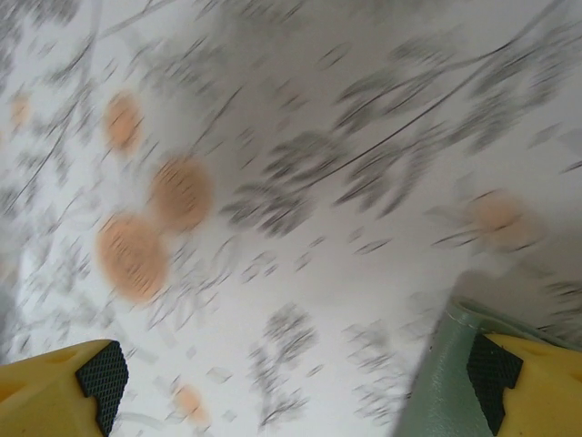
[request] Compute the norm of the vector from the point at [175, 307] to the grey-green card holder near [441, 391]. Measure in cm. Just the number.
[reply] 10.2
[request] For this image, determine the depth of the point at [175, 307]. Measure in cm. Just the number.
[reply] 14.5
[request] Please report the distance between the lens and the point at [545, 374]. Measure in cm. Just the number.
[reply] 6.8
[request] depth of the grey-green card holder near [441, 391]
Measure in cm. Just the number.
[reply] 10.2
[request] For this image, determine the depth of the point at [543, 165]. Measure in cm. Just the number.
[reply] 8.6
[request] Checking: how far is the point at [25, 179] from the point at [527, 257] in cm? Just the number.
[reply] 21.2
